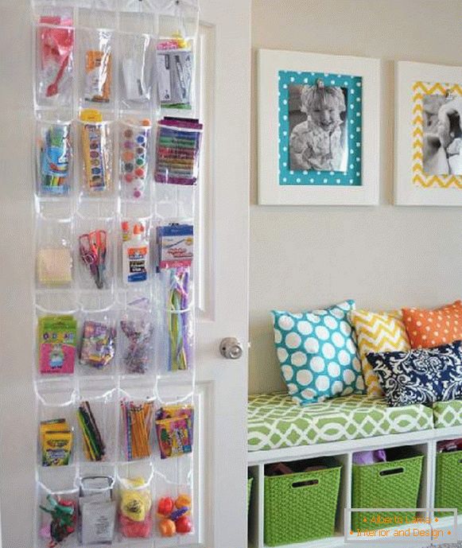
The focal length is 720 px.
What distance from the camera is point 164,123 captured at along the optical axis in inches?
80.9

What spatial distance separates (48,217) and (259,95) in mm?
1253

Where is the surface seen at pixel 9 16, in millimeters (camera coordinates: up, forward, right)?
(692, 1939, -593)

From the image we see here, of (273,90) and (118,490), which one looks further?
(273,90)

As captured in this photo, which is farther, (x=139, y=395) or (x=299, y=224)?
(x=299, y=224)

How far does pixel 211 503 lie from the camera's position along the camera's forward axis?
227 cm

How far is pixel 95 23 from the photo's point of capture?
2.01m

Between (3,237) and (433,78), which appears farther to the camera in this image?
(433,78)

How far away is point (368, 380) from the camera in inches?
117

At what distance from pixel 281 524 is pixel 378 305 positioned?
1105 mm

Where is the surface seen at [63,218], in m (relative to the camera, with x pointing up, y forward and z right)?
(0.16, 2.02, -0.47)

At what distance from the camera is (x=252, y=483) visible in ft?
8.50

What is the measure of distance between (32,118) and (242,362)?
0.95m

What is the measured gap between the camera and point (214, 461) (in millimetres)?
2260

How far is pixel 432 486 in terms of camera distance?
9.39 ft

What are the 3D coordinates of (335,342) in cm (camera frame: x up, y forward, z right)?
(-28, 297, 43)

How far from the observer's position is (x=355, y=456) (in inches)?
110

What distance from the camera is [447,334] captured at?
3.12 m

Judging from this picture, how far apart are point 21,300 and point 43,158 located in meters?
0.40

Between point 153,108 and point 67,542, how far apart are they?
1.28m

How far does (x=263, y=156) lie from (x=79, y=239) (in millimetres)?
1144
